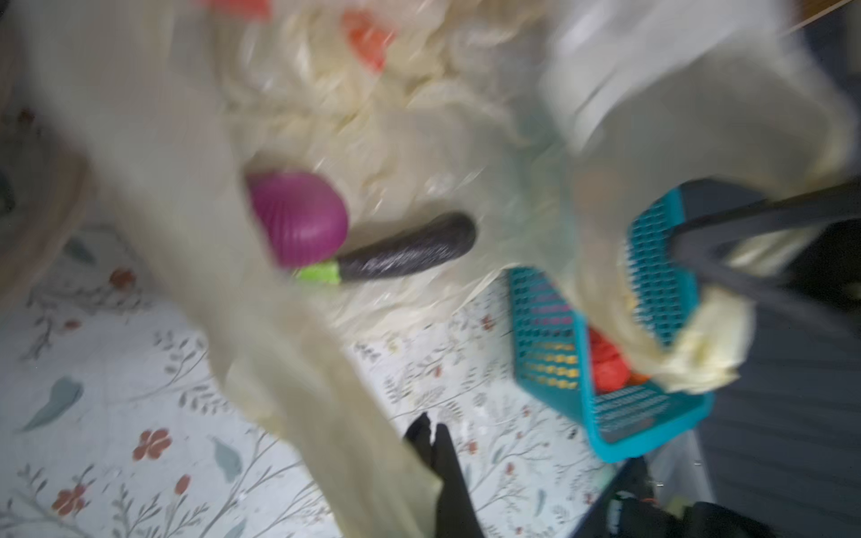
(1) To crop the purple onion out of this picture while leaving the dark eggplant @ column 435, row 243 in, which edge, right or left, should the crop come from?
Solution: left
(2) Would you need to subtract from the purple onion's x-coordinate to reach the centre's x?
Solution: no
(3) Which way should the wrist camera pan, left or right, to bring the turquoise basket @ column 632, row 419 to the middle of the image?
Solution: right
